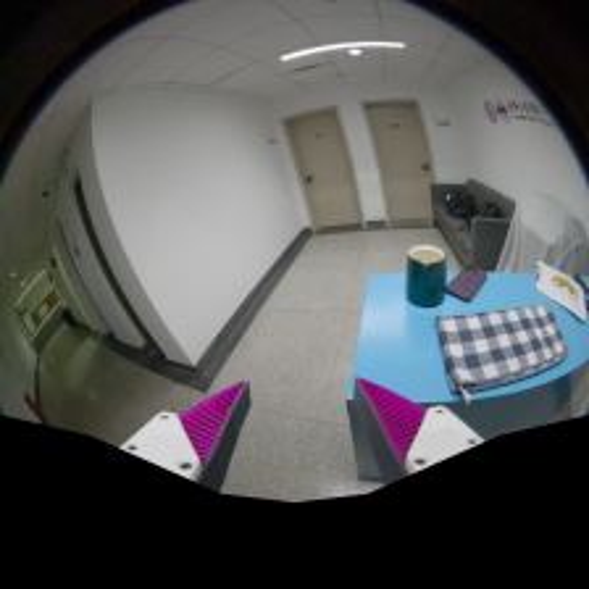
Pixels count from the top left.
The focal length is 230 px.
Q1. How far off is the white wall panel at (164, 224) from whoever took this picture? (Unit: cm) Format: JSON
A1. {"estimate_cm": 146}

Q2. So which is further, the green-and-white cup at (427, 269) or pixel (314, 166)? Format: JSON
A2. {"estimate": "pixel (314, 166)"}

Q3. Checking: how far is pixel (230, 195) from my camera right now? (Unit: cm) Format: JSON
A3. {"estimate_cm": 216}

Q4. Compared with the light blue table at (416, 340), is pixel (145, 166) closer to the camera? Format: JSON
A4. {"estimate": false}

